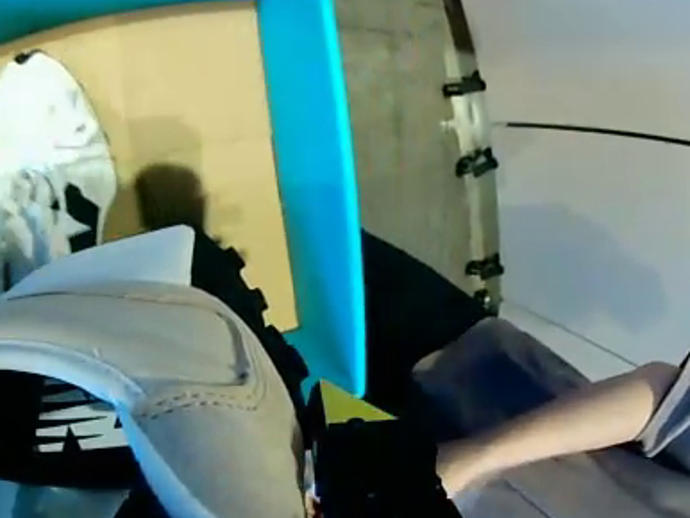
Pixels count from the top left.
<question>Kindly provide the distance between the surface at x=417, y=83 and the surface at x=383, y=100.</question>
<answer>Approximately 185 mm</answer>
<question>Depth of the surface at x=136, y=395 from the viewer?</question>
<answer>Approximately 63 mm</answer>
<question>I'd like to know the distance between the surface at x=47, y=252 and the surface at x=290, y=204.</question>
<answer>Approximately 216 mm</answer>
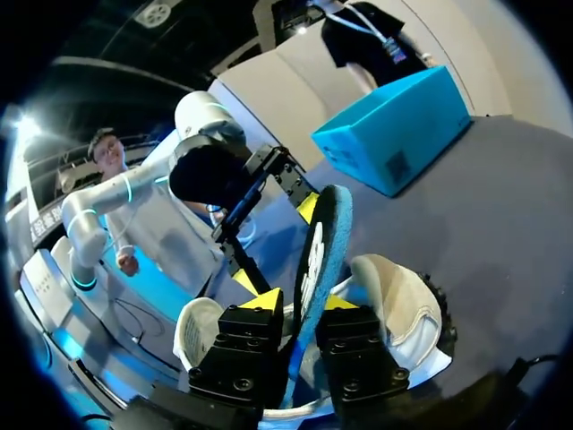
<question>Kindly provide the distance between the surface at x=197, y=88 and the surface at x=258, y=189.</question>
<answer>Approximately 5328 mm</answer>
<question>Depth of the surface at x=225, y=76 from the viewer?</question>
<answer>Approximately 1302 mm</answer>
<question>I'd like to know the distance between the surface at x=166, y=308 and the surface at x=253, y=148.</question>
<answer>Approximately 2263 mm</answer>
